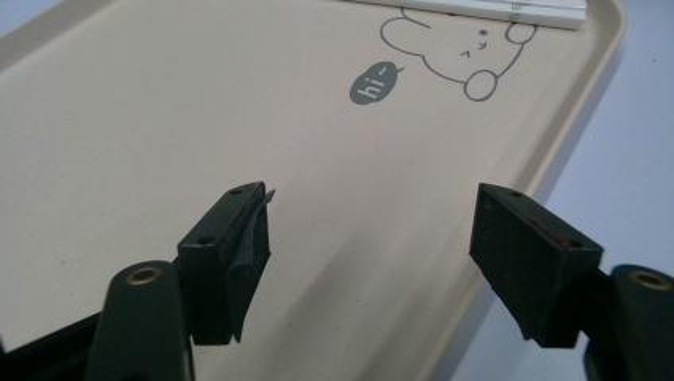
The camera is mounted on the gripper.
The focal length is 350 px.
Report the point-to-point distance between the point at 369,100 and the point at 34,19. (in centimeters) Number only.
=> 19.6
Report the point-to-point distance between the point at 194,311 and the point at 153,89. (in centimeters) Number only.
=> 14.8
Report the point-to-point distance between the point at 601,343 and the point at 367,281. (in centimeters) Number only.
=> 7.4
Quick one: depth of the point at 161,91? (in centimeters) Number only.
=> 17.7
